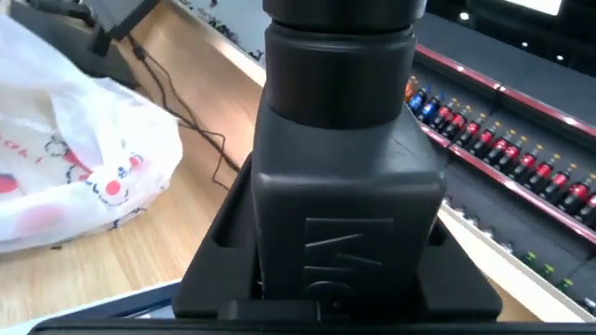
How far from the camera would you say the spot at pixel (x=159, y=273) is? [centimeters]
I'd say 24.2 cm.
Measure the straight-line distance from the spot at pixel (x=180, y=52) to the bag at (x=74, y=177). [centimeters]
Roughly 58.4 cm.
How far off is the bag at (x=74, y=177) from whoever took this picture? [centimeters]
27.0 cm or so.
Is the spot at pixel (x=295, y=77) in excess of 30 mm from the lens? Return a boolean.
true
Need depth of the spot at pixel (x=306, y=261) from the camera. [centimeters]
Its depth is about 6.7 cm.
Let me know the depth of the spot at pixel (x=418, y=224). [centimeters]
The depth is 6.1 cm.
